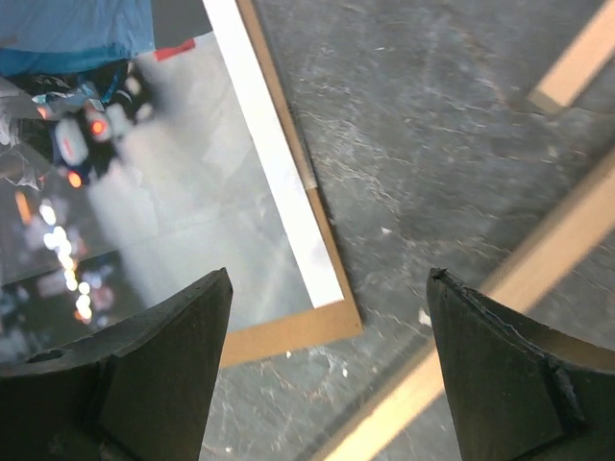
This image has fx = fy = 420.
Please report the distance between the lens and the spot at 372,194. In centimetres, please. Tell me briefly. Relative to the camera, the spot at 372,194 sits at a depth of 19.3 cm.
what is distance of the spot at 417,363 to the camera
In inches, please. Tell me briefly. The camera is separated from the spot at 417,363 by 7.6 in.
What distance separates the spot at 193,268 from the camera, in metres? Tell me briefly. Seen from the camera, the spot at 193,268 lies at a depth of 0.227 m.
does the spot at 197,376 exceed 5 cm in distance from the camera yep
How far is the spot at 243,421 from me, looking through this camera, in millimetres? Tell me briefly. The spot at 243,421 lies at roughly 235 mm from the camera.
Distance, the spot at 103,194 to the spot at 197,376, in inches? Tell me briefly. Measured in 3D, the distance from the spot at 103,194 to the spot at 197,376 is 6.4 in.
